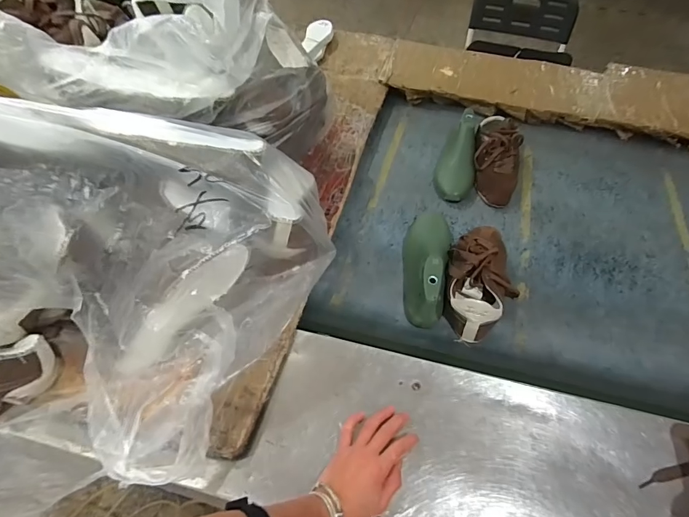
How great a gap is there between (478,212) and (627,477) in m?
0.501

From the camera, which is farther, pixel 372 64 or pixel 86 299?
pixel 372 64

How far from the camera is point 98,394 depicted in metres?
0.534

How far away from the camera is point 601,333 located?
592 millimetres

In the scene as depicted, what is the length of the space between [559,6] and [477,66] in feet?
1.643

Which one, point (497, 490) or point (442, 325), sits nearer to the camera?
point (497, 490)

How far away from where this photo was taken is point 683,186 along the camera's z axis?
0.813 meters

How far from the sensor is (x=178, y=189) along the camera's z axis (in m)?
0.537

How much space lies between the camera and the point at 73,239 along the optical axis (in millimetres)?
495

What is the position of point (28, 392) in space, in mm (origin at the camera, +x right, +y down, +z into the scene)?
(-397, 171, 550)

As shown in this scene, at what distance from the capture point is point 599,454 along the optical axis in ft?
1.593

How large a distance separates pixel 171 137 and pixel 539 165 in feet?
2.451

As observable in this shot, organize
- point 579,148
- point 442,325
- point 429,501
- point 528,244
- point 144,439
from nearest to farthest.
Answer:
1. point 429,501
2. point 144,439
3. point 442,325
4. point 528,244
5. point 579,148

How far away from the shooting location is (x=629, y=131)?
0.870m

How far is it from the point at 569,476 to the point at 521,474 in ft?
0.200

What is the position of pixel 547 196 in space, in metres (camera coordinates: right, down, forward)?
(0.437, -0.133, 0.796)

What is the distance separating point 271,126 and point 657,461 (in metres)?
0.771

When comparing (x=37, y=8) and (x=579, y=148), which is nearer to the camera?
(x=37, y=8)

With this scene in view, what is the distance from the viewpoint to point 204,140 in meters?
0.553

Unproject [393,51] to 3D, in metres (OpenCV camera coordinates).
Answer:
(0.142, -0.582, 1.091)

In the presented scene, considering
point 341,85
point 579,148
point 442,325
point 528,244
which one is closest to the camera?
point 442,325

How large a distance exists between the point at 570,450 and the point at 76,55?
841 mm

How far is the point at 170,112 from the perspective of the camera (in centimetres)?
58.9
